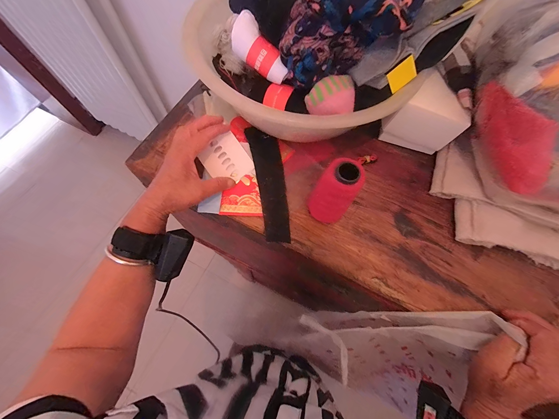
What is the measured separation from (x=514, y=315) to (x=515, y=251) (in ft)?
0.30

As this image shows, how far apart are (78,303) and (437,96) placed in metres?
0.54

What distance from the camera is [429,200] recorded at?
1.180 ft

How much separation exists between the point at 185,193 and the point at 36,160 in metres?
1.78

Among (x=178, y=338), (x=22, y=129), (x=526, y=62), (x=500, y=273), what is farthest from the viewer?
(x=22, y=129)

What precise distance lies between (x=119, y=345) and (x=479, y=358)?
1.433ft

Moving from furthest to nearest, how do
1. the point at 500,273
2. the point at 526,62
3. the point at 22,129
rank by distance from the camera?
1. the point at 22,129
2. the point at 500,273
3. the point at 526,62

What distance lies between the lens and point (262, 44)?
31.2cm

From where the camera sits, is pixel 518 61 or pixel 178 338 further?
pixel 178 338

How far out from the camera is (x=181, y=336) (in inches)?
46.00

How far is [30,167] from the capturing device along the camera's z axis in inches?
56.28

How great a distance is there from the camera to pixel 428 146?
14.59 inches

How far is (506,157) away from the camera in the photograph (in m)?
0.28

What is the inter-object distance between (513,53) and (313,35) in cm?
22.3

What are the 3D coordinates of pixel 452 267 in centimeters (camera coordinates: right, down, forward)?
(23.9, 7.9, 32.5)

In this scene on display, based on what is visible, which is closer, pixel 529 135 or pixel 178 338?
pixel 529 135

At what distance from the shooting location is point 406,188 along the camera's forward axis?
36.8cm

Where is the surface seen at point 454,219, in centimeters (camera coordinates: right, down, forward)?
(25.8, 1.4, 34.8)

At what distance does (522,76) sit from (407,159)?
15.6 cm

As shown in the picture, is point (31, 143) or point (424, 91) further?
point (31, 143)

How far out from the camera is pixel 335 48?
0.940 ft

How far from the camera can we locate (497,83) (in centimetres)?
27.6

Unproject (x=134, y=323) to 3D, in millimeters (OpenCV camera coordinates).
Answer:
(-191, 151, 311)
